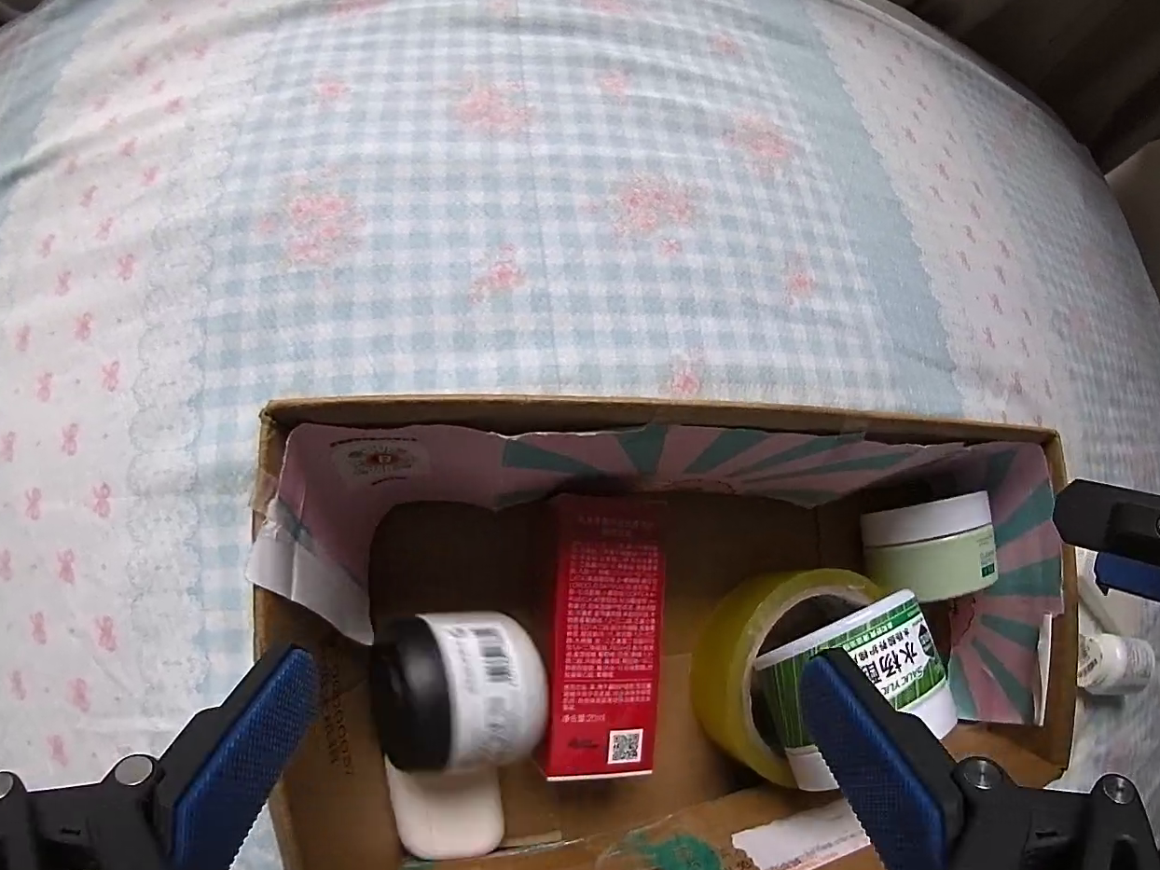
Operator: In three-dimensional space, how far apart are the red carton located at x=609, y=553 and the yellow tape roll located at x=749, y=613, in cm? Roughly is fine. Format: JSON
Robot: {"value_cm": 6}
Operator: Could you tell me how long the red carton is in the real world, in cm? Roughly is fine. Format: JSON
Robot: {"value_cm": 11}
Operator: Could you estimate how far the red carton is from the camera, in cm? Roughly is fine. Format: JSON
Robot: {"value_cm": 21}
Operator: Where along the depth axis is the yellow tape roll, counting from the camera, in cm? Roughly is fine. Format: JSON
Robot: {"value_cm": 22}
